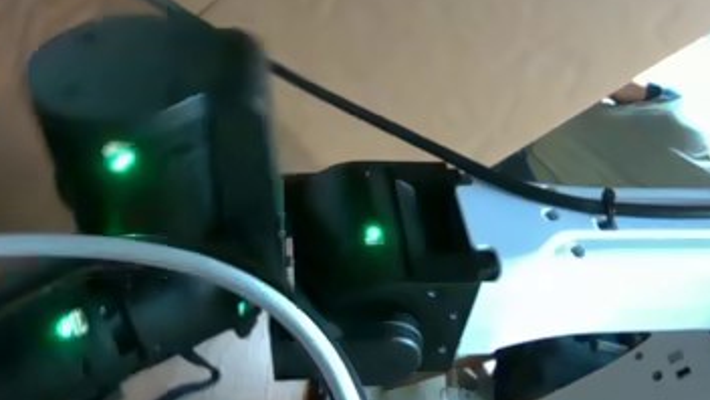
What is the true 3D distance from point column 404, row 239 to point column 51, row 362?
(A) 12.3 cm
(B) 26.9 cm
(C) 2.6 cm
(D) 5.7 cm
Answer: (A)
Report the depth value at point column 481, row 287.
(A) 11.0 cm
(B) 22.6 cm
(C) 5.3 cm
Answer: (B)
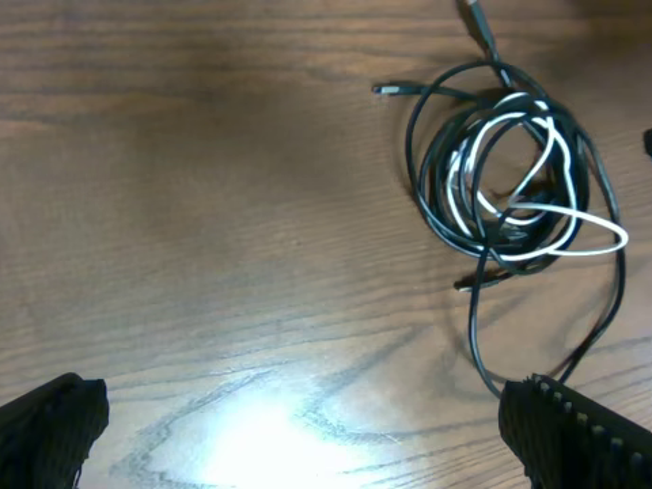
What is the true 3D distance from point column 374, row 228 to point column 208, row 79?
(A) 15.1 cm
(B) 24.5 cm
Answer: (A)
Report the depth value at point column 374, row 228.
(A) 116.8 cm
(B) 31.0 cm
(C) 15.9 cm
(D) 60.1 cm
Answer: (B)
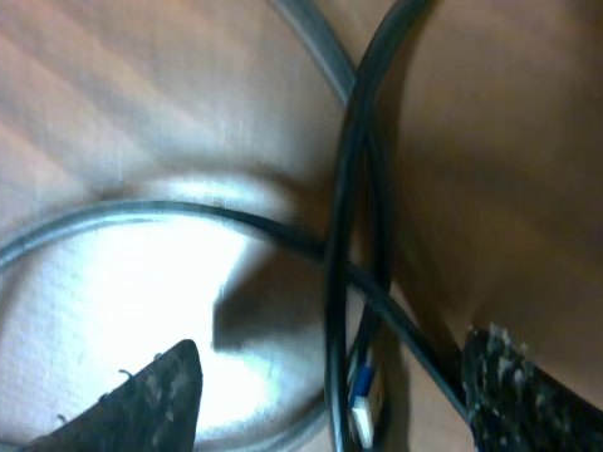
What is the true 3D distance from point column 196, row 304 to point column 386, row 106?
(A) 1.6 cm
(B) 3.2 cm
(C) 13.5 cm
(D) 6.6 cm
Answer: (D)
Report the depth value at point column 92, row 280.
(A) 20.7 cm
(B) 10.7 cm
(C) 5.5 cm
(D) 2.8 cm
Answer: (B)
